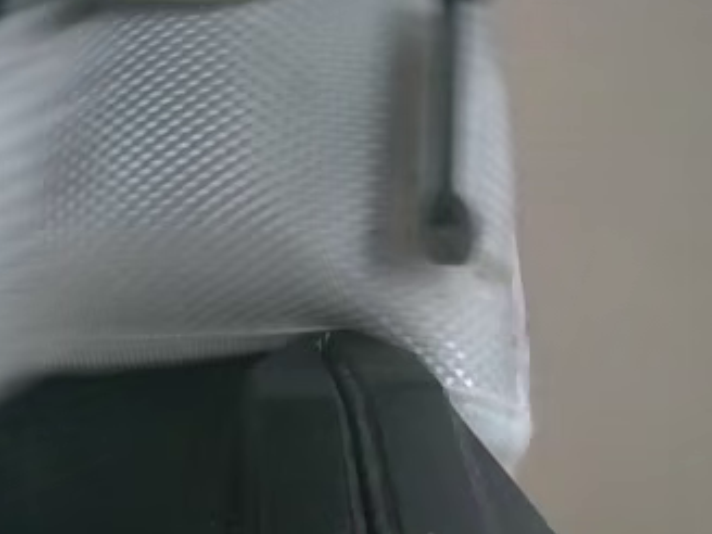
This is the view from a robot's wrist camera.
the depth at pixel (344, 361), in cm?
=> Approximately 8 centimeters.
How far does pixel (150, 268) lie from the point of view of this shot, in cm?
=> About 8 centimeters from the camera.
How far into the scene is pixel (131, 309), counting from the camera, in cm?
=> That's 9 centimeters.
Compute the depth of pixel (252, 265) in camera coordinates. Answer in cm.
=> Looks like 9 centimeters.
